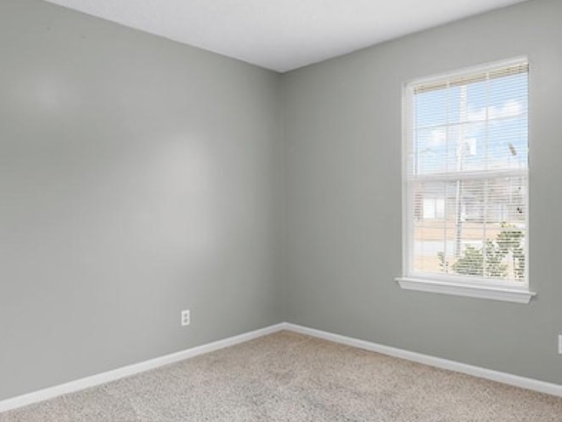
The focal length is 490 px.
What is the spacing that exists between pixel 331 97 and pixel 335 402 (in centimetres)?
248

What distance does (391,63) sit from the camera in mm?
3722

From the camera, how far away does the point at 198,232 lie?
395 centimetres

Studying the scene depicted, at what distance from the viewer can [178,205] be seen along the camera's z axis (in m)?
3.81

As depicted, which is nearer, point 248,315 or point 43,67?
point 43,67

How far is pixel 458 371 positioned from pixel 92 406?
239 centimetres

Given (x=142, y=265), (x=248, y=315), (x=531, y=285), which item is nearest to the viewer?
(x=531, y=285)

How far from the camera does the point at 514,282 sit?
312 centimetres

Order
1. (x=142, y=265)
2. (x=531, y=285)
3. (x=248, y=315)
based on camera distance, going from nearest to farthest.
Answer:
1. (x=531, y=285)
2. (x=142, y=265)
3. (x=248, y=315)

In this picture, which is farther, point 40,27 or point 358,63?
point 358,63

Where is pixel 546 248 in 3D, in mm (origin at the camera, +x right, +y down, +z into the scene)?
(1656, 232, 2920)

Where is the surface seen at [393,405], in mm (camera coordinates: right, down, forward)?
(667, 1145, 2804)

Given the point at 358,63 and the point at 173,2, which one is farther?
the point at 358,63

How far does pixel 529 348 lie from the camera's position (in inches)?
118

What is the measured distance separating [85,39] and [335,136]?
200 cm

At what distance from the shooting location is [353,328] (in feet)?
13.2

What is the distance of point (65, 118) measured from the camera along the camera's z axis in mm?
3205

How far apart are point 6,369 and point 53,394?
13.2 inches

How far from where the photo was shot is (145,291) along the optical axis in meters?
3.61

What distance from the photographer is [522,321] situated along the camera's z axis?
3027 millimetres

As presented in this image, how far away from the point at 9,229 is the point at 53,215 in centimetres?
27

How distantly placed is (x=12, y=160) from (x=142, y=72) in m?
1.11

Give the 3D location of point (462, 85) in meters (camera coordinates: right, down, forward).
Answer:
(1.29, -0.89, 3.37)
